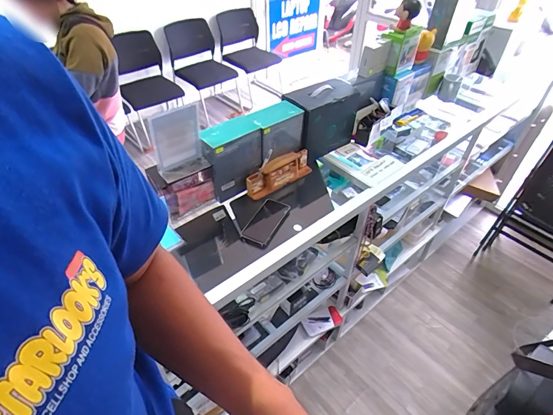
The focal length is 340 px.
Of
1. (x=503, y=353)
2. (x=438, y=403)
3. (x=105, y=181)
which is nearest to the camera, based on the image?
(x=105, y=181)

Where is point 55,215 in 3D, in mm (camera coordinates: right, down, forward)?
(-109, 4, 169)

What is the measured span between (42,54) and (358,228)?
3.782 feet

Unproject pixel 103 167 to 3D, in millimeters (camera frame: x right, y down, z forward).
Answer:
(-106, -24, 211)

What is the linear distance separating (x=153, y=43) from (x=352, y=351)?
249.2cm

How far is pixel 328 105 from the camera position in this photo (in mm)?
1092

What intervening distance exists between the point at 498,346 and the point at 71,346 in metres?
2.184

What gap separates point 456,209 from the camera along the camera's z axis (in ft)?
6.643

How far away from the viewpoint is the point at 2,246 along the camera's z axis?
145 mm

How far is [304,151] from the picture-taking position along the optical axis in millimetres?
1086

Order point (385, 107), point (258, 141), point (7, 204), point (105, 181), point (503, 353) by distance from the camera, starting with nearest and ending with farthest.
point (7, 204) < point (105, 181) < point (258, 141) < point (385, 107) < point (503, 353)

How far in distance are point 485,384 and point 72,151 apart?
2.047 meters

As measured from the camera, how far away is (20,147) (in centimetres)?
16.5

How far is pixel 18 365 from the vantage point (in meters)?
0.137

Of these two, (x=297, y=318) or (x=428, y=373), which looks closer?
(x=297, y=318)

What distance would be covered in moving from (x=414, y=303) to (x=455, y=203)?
25.01 inches

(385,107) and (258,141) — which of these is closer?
(258,141)

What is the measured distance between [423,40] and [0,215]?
4.446 ft

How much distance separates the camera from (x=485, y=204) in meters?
2.332

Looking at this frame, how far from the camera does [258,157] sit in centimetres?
100.0

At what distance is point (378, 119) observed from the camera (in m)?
1.176

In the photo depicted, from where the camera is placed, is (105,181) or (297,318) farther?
(297,318)

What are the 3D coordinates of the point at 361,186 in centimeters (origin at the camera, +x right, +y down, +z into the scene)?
(28.0, -6.9, 112.8)
